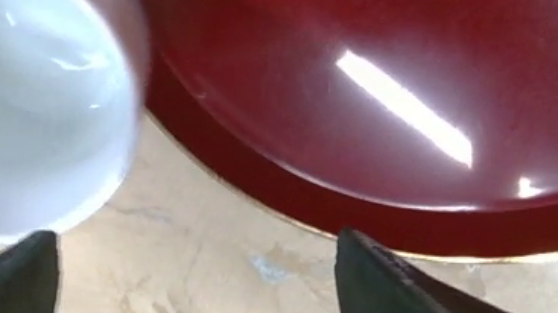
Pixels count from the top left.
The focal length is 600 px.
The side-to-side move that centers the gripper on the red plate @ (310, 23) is 5cm to the right.
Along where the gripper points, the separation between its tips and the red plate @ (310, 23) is 12cm.
